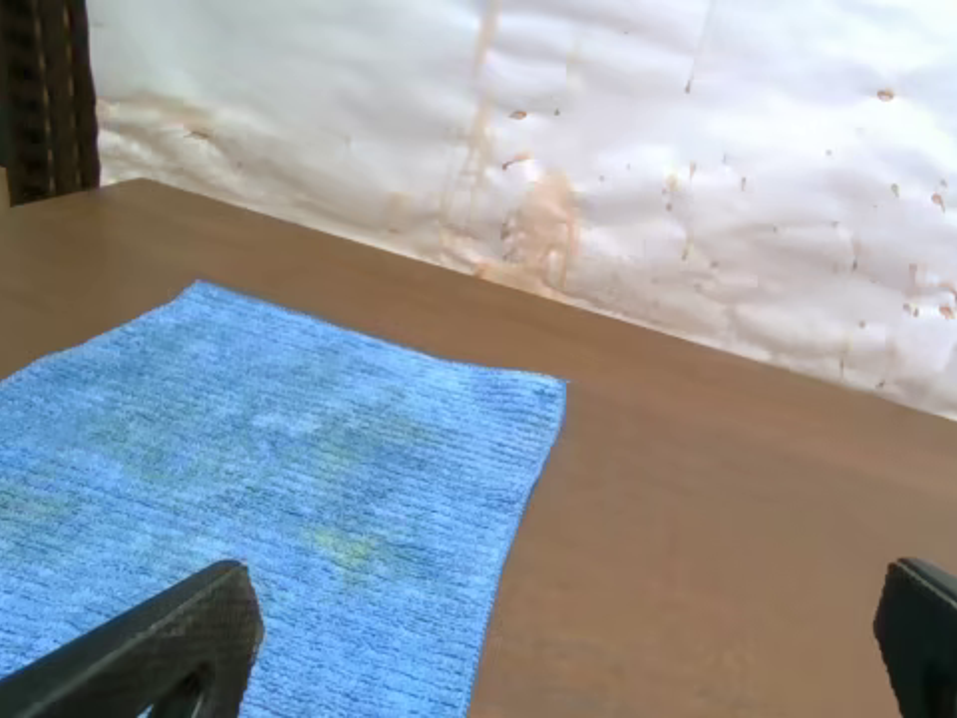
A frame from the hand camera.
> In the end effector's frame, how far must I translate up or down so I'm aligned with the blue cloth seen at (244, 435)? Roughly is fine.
Go 5 in down.
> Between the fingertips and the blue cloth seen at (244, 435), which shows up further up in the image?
The blue cloth seen at (244, 435) is further up in the image.
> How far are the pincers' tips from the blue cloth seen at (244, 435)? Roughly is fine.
Estimated at 12 in.
